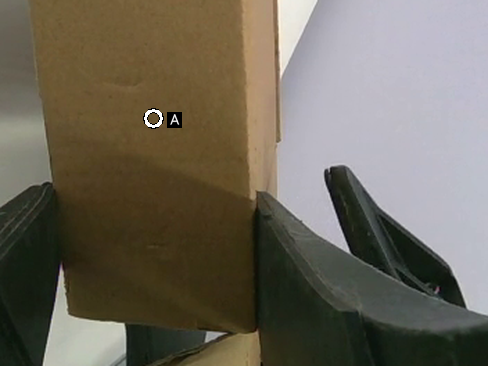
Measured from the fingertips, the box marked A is 1.3 in away.
